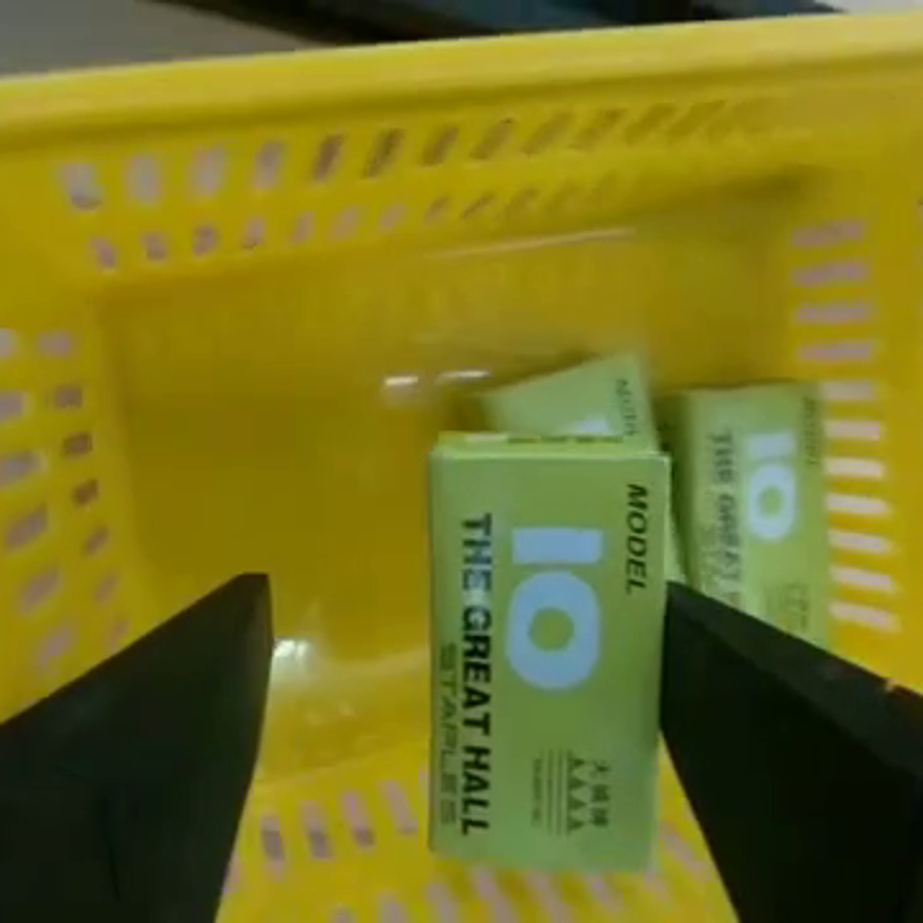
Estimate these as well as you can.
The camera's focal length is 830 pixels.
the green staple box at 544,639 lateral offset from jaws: right 8 millimetres
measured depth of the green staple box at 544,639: 94 millimetres
